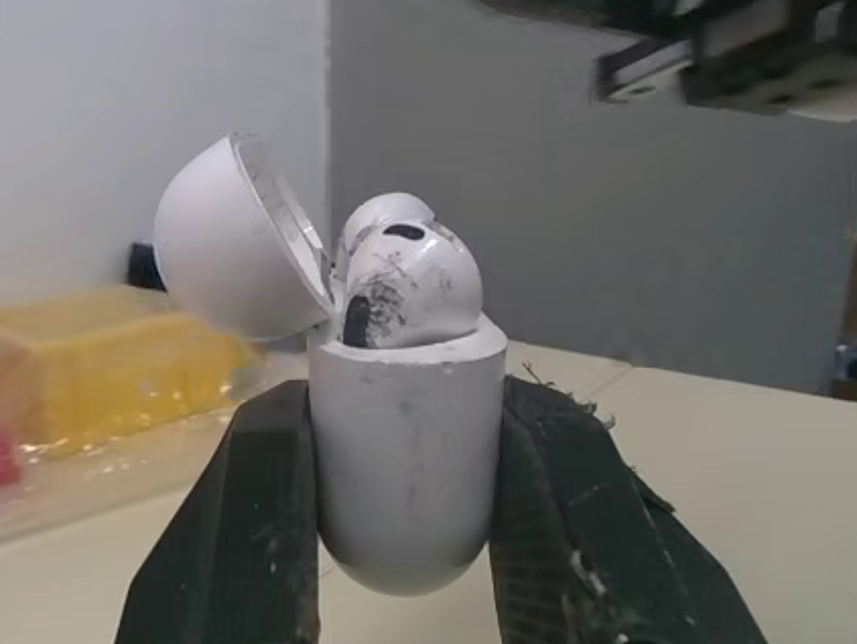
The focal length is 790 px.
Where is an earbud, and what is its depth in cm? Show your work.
Pixel: (415, 293)
Opposite edges: (346, 284), (480, 284)
Size in the image = 480 - 346 = 134 px
Physical size: about 1.4 cm
Depth = focal length * physical size / size in the image = 790 * 1.4 / 134 = 8.3 cm
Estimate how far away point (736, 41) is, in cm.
16.2
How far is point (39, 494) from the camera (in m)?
0.434
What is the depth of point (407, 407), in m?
0.076
